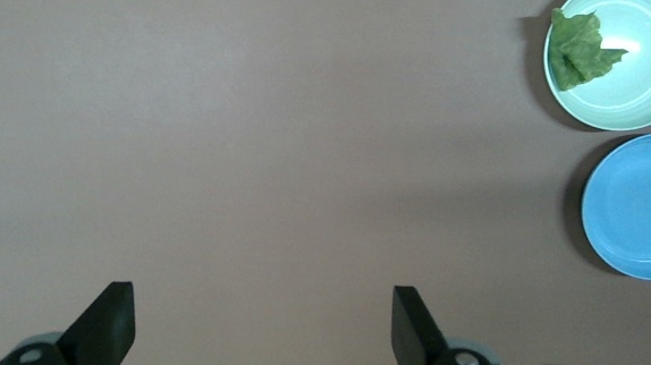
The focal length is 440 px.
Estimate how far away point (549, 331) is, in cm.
62.2
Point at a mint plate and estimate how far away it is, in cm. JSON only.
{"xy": [628, 96], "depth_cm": 57.9}
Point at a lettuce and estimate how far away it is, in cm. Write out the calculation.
Pixel: (582, 51)
Endpoints: (551, 21), (598, 76)
Size in the image = sqrt((598 - 551)^2 + (76 - 21)^2) = 72 px
True size: about 9.2 cm
Distance = focal length * true size / size in the image = 440 * 9.2 / 72 = 56.2 cm
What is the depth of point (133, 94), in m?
0.616
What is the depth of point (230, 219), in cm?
62.8
